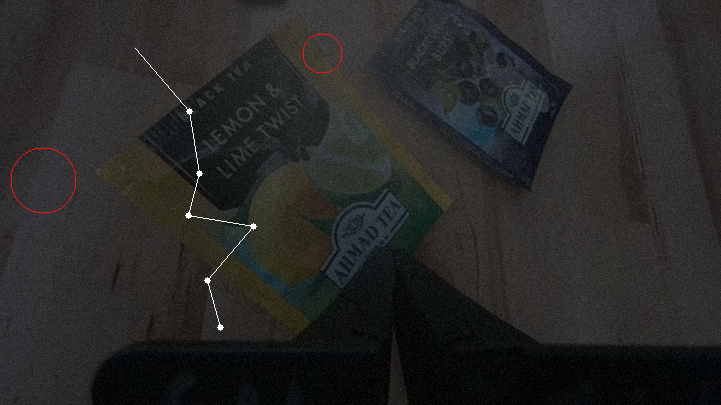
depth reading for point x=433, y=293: 78 mm.
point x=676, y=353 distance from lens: 35 mm.
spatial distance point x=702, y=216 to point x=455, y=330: 218 mm.
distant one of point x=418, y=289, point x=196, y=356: Point x=418, y=289.
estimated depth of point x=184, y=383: 35 mm.
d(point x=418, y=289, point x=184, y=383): 53 mm.
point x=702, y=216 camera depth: 198 mm.
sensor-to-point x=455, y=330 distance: 63 mm.
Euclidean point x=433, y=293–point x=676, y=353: 46 mm.
